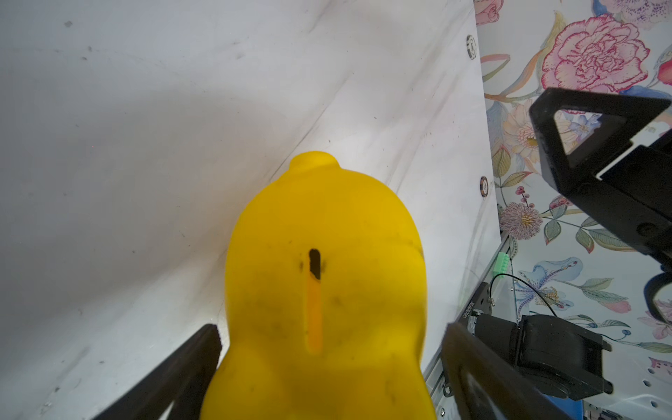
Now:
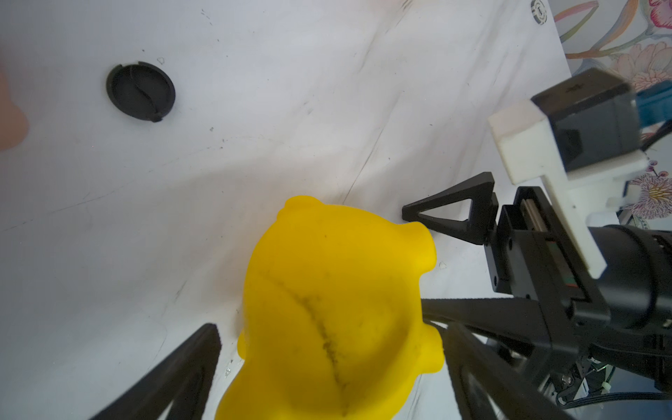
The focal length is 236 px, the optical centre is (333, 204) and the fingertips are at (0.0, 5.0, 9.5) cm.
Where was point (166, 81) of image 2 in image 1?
out of view
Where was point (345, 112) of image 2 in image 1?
[286, 73]
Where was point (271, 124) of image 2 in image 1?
[181, 52]
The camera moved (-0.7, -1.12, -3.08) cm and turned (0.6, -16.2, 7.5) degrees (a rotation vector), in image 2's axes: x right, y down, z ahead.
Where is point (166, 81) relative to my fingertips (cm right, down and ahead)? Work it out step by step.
In image 1: out of view, so can't triangulate
Depth by eye ≈ 15.6 cm
Right of the camera ≈ -11.0 cm
Down from the camera ≈ -7.6 cm
Offset = (right, down, depth) - fingertips = (-11.0, -7.6, 15.6) - (0.0, 5.0, 9.5) = (-11.0, -12.6, 6.1) cm
Between the fingers? no
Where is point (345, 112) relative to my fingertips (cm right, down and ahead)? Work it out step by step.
In image 1: (286, 73)
Lens distortion: small
Without the rotation = (286, 73) rotated by (-0.6, 16.2, -7.5) degrees = (337, 82)
Disparity in y = 82 - 112 = -30 px
Pixels from centre = 82 - 204 = -122 px
Depth = (focal length * move down - pixels from centre * move ahead) / disparity = (236 * (-1.12) - (-122) * (-3.08)) / (-30) = (-264.32 - 375.76) / (-30) = -640.08 / (-30) = 21.3 cm
Right of the camera ≈ 1.1 cm
Down from the camera ≈ -7.8 cm
Offset = (right, down, depth) - fingertips = (1.1, -7.8, 21.3) - (0.0, 5.0, 9.5) = (1.1, -12.8, 11.8) cm
Between the fingers? no
